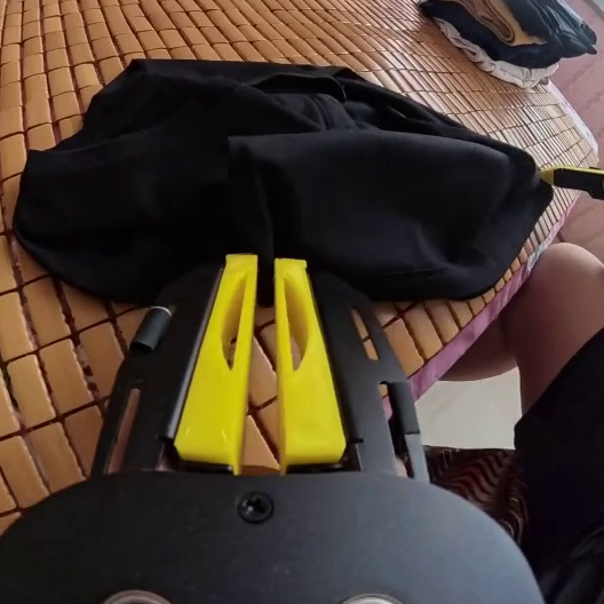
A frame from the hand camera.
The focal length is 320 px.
nearer the camera? the surface at (360, 73) or the surface at (167, 333)
Format: JSON
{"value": "surface at (167, 333)"}
Depth of the surface at (181, 1) from the viewer? I need it in centimetres. Format: JSON
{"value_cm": 26.2}
The surface at (360, 73) from the surface at (63, 256), distance? I need it in centimetres. Format: JSON
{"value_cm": 36.0}
I want to know how far the surface at (117, 10) is from the camera. I need it in centimetres. Format: JSON
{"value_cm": 22.6}
Going by depth from the camera, is the surface at (518, 440) the nearer one relative to the surface at (63, 256)? Format: JSON
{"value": false}
Tell me the distance from the viewpoint to the surface at (155, 230). I need it in centimetres. Format: JSON
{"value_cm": 16.7}
If I drew a straight line from the surface at (518, 440) to the surface at (155, 230), how long would it be? I need it in centimetres. Format: JSON
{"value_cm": 42.0}
